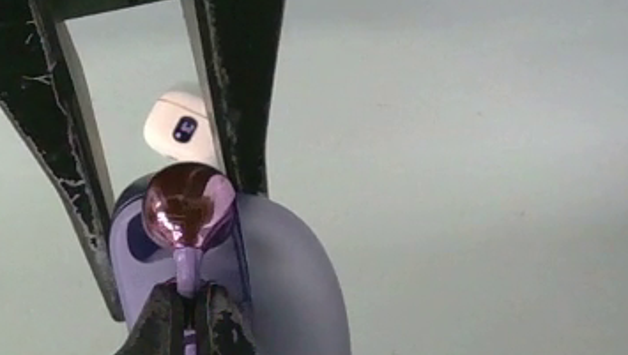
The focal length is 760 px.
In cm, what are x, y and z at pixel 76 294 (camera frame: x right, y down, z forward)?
(-14.4, 7.1, 44.4)

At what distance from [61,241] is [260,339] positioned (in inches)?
13.59

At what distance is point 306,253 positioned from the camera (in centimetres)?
15.0

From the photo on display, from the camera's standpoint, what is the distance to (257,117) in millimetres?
158

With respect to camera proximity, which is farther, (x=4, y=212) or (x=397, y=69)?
(x=397, y=69)

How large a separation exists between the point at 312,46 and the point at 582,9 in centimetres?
20.9

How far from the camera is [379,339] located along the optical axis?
473 millimetres

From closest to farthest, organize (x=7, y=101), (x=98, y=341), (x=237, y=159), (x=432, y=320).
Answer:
(x=7, y=101)
(x=237, y=159)
(x=98, y=341)
(x=432, y=320)

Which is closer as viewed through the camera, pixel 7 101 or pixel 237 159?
pixel 7 101

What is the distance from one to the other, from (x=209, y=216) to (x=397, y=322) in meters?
0.358

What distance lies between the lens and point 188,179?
143 millimetres

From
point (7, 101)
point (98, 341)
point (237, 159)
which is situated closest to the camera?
point (7, 101)

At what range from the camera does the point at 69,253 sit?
45.3cm

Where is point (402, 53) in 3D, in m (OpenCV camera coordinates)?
(0.059, -0.087, 0.557)

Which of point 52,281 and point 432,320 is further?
point 432,320

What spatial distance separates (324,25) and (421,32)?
0.231 feet

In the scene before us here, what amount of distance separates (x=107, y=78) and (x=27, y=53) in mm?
381

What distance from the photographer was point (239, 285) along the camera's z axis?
14.4 cm

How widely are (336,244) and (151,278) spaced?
0.346 metres

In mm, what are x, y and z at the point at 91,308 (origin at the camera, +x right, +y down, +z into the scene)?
(-135, 79, 443)

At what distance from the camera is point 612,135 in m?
0.566

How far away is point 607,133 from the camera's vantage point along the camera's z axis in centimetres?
56.5

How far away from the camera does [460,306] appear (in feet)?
1.616
